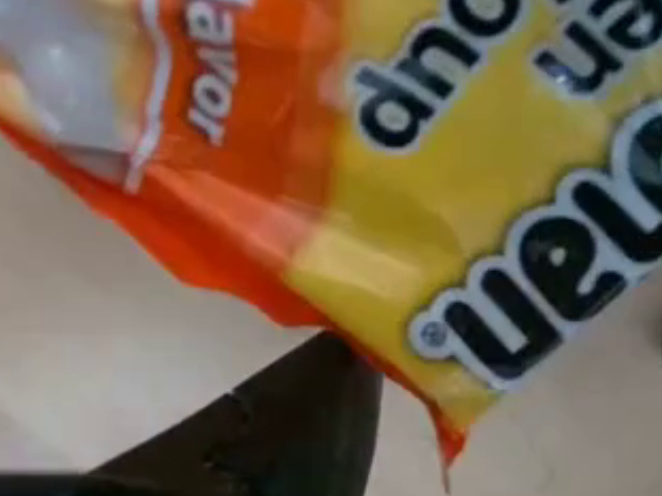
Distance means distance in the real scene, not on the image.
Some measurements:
The spot at pixel (252, 130) and the spot at pixel (77, 50): distance?
19 millimetres
Give me the range from the camera to the spot at pixel (77, 50).
73 millimetres
How much distance separates the camera from the spot at pixel (164, 379)?
117 millimetres
how far away is the spot at pixel (563, 230) from the camera in this shot
62 millimetres
Please report the distance between the lens and the spot at pixel (499, 88).
60 millimetres
